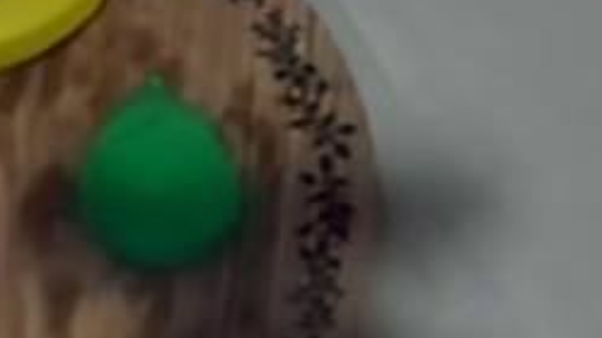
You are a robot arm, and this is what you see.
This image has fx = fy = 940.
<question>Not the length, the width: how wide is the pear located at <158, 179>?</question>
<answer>My estimate is 6.6 centimeters.</answer>
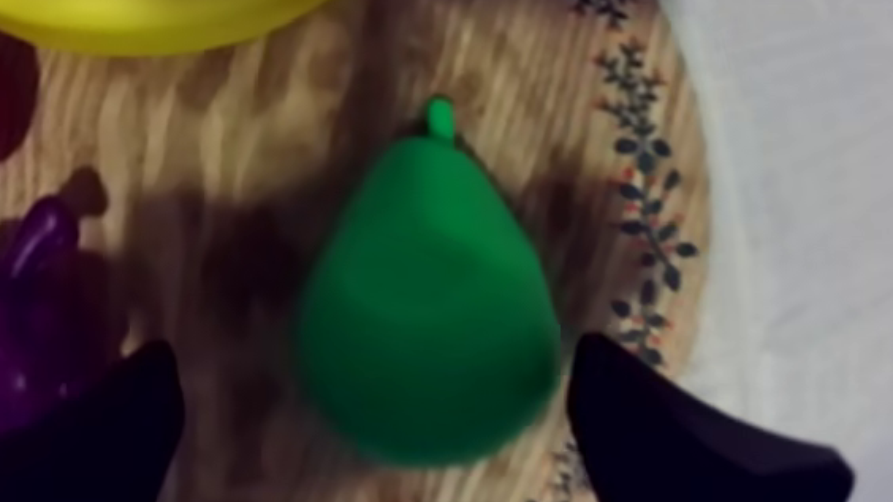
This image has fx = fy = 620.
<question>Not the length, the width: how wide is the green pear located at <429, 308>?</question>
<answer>My estimate is 6.1 centimeters.</answer>
